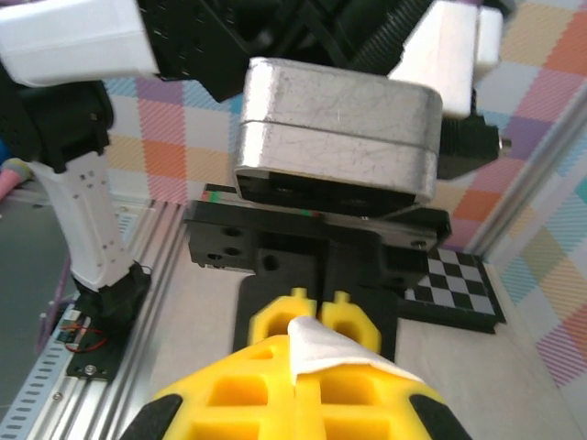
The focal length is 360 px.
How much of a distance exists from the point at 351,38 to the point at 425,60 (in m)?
0.036

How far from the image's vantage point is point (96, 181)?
39.9 cm

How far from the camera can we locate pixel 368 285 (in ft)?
0.399

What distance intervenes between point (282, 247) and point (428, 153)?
6.7 cm

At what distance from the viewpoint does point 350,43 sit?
0.154 metres

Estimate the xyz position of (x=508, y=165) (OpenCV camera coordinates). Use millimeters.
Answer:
(458, -117, 746)

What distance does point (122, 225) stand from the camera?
2.482 feet

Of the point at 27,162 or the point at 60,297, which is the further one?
the point at 60,297

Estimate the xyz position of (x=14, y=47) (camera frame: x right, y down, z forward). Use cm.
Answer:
(-20.9, -13.2, 27.2)

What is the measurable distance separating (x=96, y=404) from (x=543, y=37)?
885mm

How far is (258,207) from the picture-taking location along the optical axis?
0.427 ft

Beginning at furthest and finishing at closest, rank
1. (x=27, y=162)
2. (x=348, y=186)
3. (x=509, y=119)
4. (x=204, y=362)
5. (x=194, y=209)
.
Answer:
(x=509, y=119) → (x=204, y=362) → (x=27, y=162) → (x=194, y=209) → (x=348, y=186)

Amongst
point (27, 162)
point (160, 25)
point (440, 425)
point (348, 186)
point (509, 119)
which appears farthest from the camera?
point (509, 119)

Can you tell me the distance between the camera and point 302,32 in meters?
0.167

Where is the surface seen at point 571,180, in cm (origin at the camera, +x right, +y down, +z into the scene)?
(53.5, -7.8, 67.6)

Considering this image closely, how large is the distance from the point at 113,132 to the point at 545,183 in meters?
0.882

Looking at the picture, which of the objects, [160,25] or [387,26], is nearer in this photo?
[387,26]

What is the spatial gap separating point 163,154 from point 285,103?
0.726 meters

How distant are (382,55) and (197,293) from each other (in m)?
0.598

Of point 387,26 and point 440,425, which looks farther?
point 387,26

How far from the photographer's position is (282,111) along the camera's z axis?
72 mm

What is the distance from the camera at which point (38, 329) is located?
57.2 cm

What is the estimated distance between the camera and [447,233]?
136 mm
